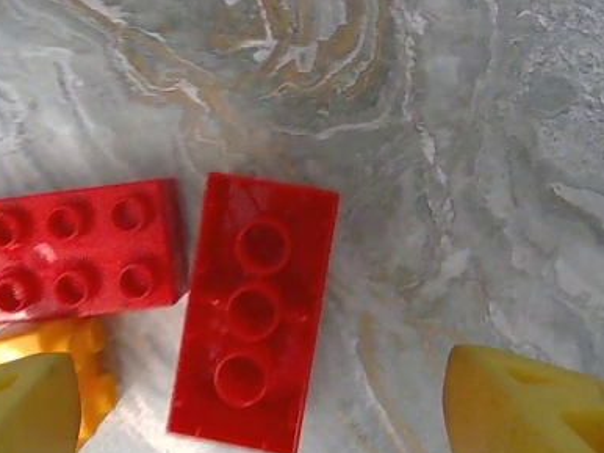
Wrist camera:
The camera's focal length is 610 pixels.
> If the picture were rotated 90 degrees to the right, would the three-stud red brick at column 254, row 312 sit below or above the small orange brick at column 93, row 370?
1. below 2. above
1
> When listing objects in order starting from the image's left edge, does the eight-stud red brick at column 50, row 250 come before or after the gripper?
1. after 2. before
2
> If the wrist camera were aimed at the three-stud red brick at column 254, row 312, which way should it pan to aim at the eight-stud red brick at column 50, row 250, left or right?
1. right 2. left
2
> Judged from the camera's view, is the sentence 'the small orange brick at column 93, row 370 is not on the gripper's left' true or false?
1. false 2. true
1
